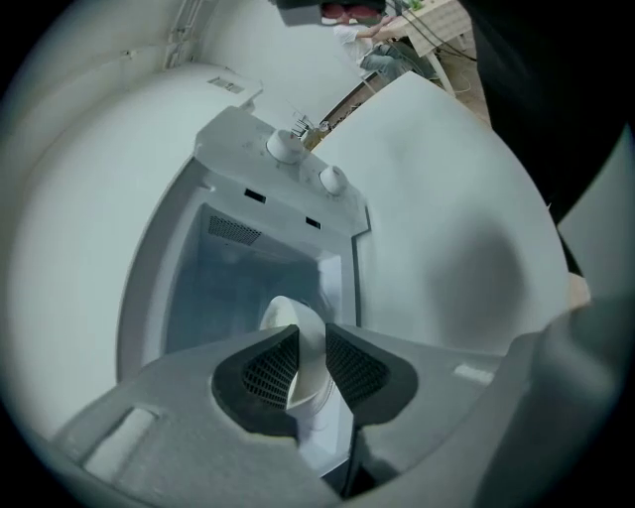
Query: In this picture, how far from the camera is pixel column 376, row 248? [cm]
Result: Estimated at 21.9cm.
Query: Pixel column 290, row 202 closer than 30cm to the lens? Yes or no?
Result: yes
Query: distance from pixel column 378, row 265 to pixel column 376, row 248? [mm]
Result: It's about 28mm.
